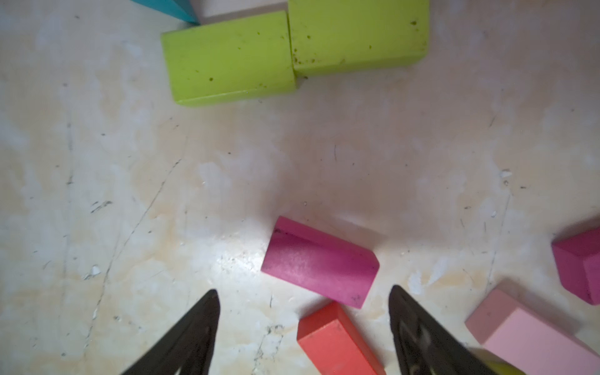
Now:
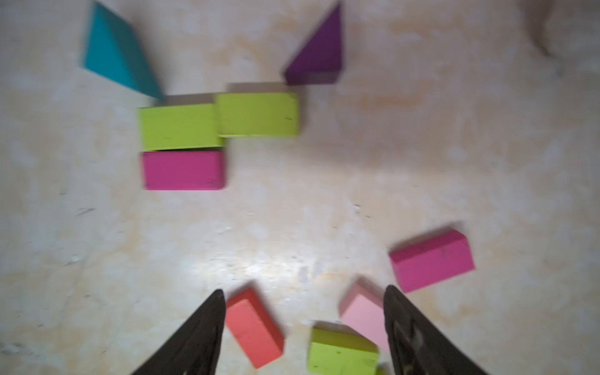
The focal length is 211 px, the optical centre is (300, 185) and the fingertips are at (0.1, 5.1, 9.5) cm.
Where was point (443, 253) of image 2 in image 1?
out of view
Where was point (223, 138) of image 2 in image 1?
[296, 75]
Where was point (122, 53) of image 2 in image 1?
out of view
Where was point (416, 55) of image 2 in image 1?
out of view
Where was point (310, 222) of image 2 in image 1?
[428, 202]
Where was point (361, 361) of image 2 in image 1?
out of view
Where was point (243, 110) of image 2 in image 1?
[336, 17]
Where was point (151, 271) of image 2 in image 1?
[195, 283]
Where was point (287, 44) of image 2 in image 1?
out of view
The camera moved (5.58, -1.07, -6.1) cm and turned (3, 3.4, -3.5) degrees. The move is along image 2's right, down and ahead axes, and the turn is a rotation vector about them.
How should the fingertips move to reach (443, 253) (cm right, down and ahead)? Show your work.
Same point in image 1: out of view, so can't triangulate
Estimated depth ≈ 17.2 cm
Right of the camera ≈ 11.7 cm
Down from the camera ≈ 5.2 cm
From the fingertips = (right, down, depth) − fingertips = (11.7, 5.2, 17.2) − (0.1, 5.1, 9.5) = (11.6, 0.1, 7.7) cm
Between the fingers? no
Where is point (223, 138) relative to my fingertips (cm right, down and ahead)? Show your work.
Same point in image 1: (296, 75)
Lens distortion: small
With the camera's turn undone = (296, 75) rotated by (-3, -3.4, 3.5) degrees = (290, 88)
Shift in x = 290 − 223 = 67 px
Pixels from centre = 290 − 300 = -10 px
Depth = (focal length × move right − pixels from centre × move ahead) ÷ shift = (211 × 5.58 − (-10) × (-6.1)) ÷ 67 = (1177.38 − 61) ÷ 67 = 1116.38 ÷ 67 = 16.7 cm
Right of the camera ≈ -6.1 cm
Down from the camera ≈ -3.4 cm
From the fingertips = (right, down, depth) − fingertips = (-6.1, -3.4, 16.7) − (0.1, 5.1, 9.5) = (-6.2, -8.5, 7.2) cm
Between the fingers? no
